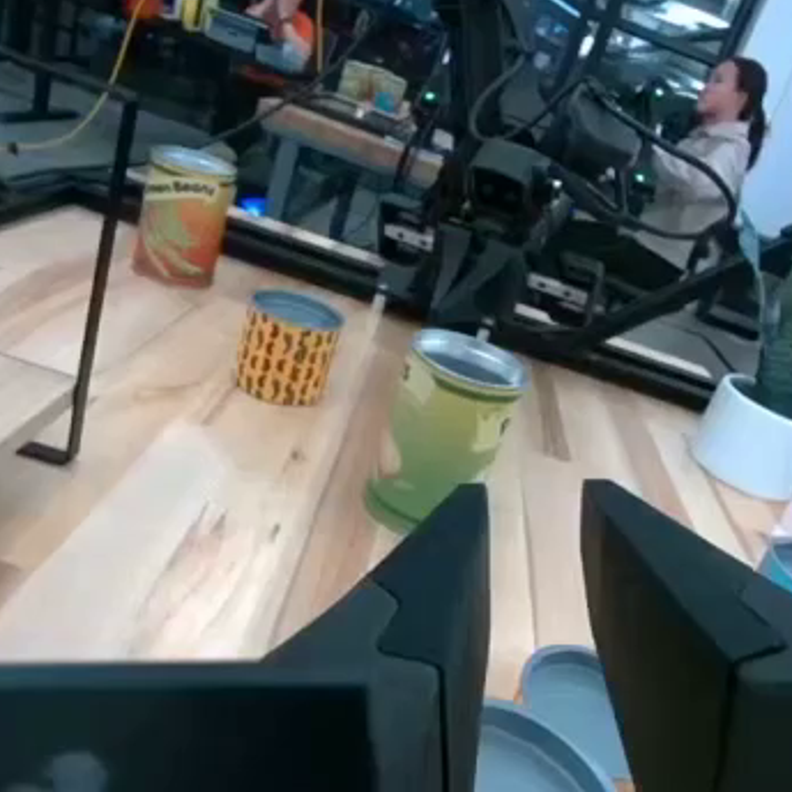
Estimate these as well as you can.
Input: If someone pokes the left side of the orange can at (189,180) from the camera's perspective, does it slide farther or closer with respect to the tall can at (466,378)?
Output: Closer
Input: For an observer opposite the camera and looking at it, does the tall can at (466,378) appear to the right of the orange can at (189,180)?
Output: No
Input: Pulled directly away from the camera, would the tall can at (466,378) lead the way ahead of the orange can at (189,180)?
Output: No
Input: If this picture were rotated 90 degrees clockwise, which of the orange can at (189,180) or the tall can at (466,378) would be further left?
Output: The tall can
